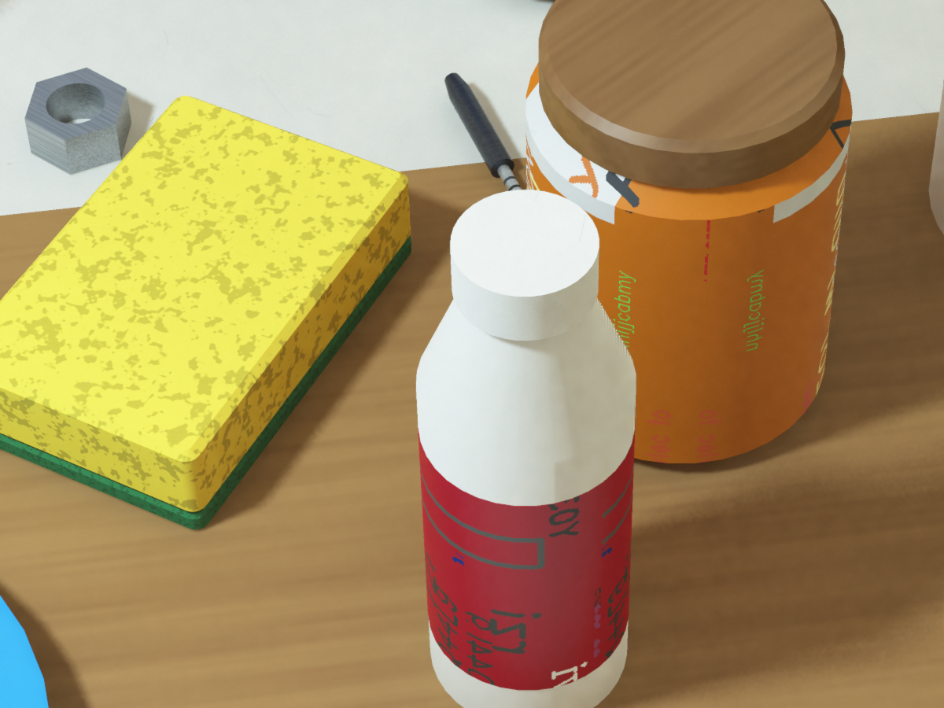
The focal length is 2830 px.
Q1. How far off is the plug at x=481, y=130 from whoever took this picture?
A1. It's 78.0 cm away.

Q2. How far off is the nut at x=73, y=105 from whoever took this picture?
A2. It's 79.5 cm away.

Q3. How far off is the jar at x=702, y=200 from whoever took this picture?
A3. It's 63.6 cm away.

Q4. How far off is pixel x=815, y=180 from whoever took this picture?
A4. It's 64.4 cm away.

